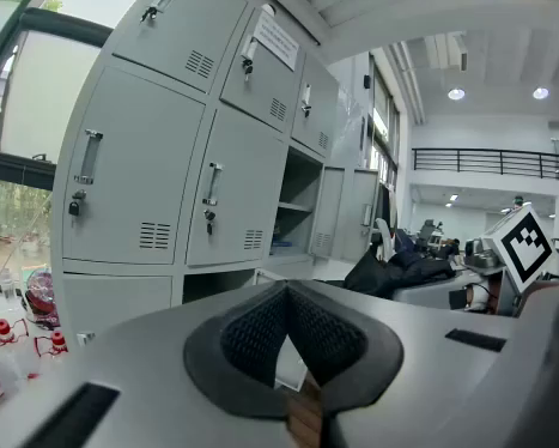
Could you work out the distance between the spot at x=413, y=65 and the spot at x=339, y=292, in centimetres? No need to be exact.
541 centimetres
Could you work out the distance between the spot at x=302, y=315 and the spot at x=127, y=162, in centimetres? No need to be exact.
44 centimetres
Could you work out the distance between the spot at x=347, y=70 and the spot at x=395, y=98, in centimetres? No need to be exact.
365 centimetres
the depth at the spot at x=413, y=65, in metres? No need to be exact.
2.61 metres
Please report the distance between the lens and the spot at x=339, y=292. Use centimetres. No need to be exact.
10 centimetres
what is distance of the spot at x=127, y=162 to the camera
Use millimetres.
311 millimetres
